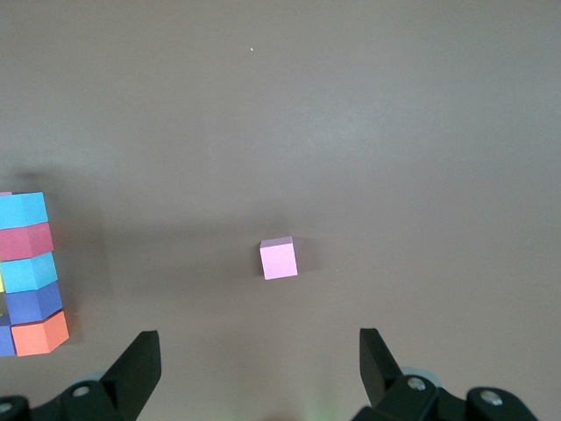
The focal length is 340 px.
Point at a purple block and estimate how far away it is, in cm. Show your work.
Location: (30, 306)
Edges: (31, 291), (38, 320)
Apparent size = sqrt((38 - 31)^2 + (320 - 291)^2) = 30 px
Real size ≈ 5.7 cm
Depth = focal length * real size / apparent size = 340 * 5.7 / 30 = 64.6 cm
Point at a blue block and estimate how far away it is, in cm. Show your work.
Location: (31, 274)
Edges: (26, 259), (32, 290)
Apparent size = sqrt((32 - 26)^2 + (290 - 259)^2) = 32 px
Real size ≈ 5.9 cm
Depth = focal length * real size / apparent size = 340 * 5.9 / 32 = 62.7 cm
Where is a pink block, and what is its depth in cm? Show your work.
Location: (277, 250)
Edges: (275, 239), (281, 277)
Apparent size = sqrt((281 - 275)^2 + (277 - 239)^2) = 38 px
Real size ≈ 7.1 cm
Depth = focal length * real size / apparent size = 340 * 7.1 / 38 = 63.5 cm
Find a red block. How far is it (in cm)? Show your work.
Location: (30, 241)
Edges: (22, 227), (27, 258)
Apparent size = sqrt((27 - 22)^2 + (258 - 227)^2) = 31 px
Real size ≈ 5.8 cm
Depth = focal length * real size / apparent size = 340 * 5.8 / 31 = 63.6 cm
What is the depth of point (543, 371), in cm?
69.2
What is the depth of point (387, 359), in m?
0.121
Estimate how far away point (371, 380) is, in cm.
14.1
